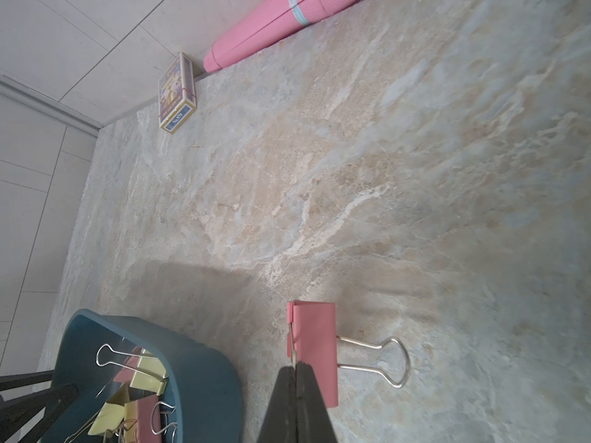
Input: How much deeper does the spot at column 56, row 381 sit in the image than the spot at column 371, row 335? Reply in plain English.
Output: 0.112 m behind.
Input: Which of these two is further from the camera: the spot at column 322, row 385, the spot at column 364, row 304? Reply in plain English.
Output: I think the spot at column 364, row 304.
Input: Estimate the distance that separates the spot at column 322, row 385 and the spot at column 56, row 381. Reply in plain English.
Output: It comes to 0.333 m.
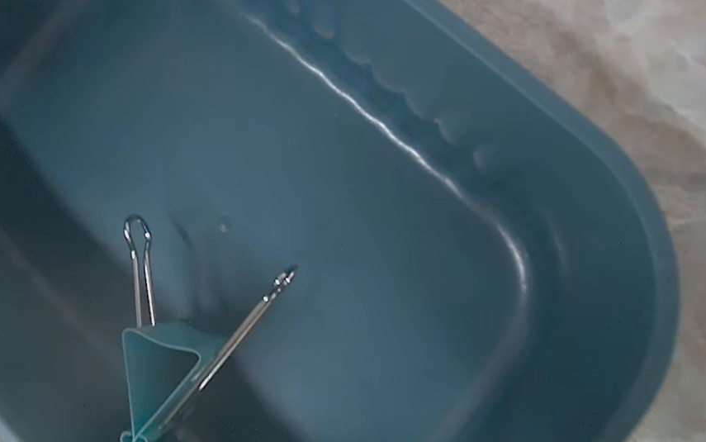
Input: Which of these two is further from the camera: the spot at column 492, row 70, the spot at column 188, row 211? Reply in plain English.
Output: I think the spot at column 188, row 211.
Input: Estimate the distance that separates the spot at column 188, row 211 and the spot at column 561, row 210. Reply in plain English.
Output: It comes to 0.130 m.
